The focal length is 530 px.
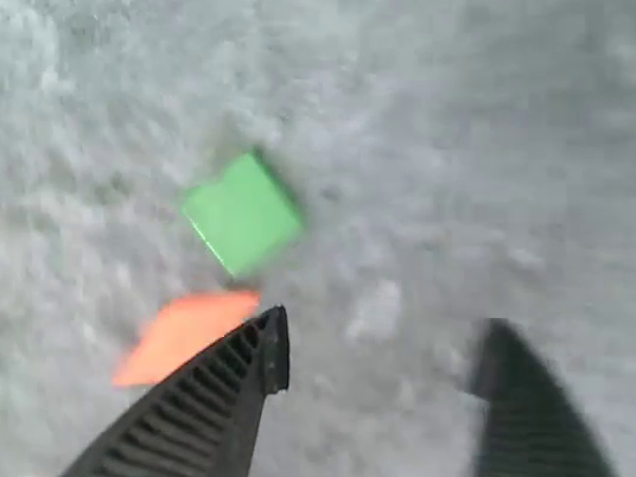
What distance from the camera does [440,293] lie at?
0.715ft

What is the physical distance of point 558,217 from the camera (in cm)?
20.7

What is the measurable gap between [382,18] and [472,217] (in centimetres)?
8.1

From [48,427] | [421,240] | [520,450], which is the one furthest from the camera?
[48,427]

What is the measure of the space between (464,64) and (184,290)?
138mm

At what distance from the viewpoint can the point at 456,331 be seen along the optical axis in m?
0.22

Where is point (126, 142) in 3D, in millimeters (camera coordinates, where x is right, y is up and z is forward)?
(-70, 35, 199)

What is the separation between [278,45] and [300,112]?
0.02 metres

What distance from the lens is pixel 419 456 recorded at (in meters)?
0.25

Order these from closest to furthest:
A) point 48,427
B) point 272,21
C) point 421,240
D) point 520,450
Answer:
1. point 520,450
2. point 272,21
3. point 421,240
4. point 48,427

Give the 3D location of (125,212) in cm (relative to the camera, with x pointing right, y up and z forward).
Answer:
(-7.4, 1.0, 20.8)

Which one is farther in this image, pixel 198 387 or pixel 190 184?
pixel 190 184

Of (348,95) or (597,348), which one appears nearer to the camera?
(348,95)

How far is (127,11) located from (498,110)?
0.13 m

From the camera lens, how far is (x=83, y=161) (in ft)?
0.66

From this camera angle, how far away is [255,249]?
0.681ft

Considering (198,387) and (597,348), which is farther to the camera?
(597,348)

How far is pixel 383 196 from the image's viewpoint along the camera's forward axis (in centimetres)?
20.4

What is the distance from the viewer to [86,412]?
0.790ft

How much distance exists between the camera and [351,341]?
8.92 inches

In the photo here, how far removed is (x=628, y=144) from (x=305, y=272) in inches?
5.18

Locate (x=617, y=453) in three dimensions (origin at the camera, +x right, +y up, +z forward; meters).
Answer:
(0.141, -0.101, 0.248)

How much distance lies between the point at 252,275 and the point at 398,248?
0.06 metres
